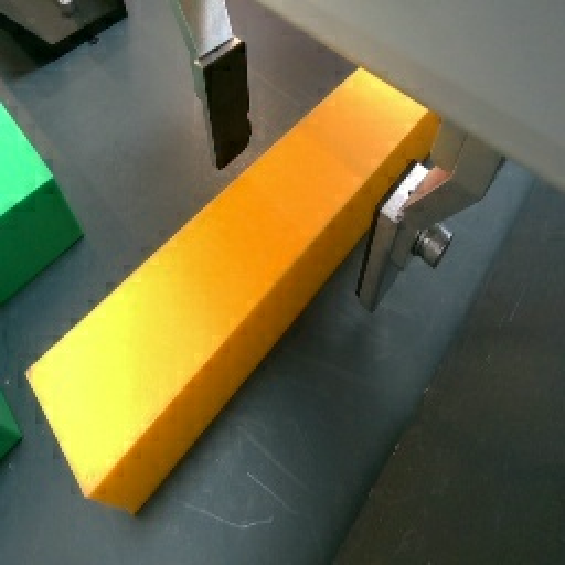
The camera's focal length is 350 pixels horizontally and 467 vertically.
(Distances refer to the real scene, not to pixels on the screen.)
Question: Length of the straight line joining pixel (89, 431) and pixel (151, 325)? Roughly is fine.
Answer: 0.03 m

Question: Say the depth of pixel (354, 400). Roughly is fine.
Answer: 0.14 m

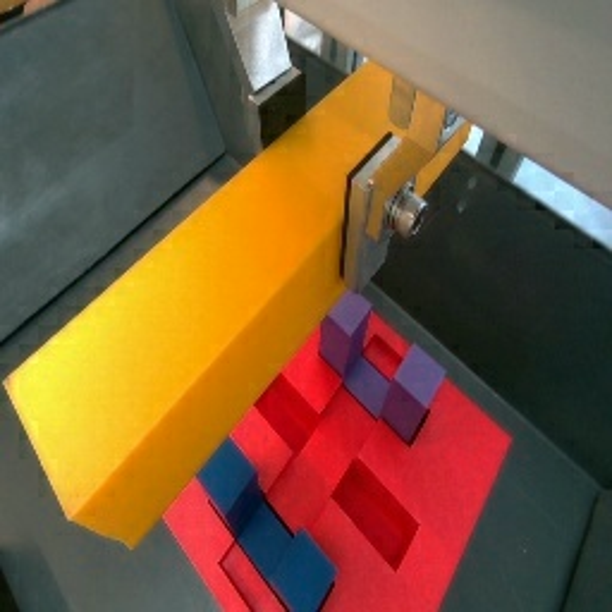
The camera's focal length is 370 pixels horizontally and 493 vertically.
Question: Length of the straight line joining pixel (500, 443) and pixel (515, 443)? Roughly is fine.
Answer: 0.07 m

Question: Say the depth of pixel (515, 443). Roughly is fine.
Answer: 0.37 m

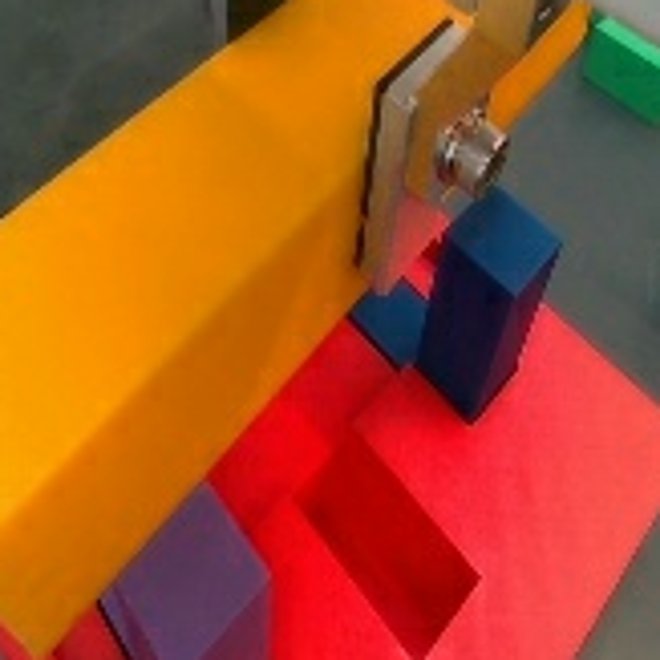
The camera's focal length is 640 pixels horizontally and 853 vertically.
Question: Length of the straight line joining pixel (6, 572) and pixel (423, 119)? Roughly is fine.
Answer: 0.08 m

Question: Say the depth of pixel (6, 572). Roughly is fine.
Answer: 0.09 m

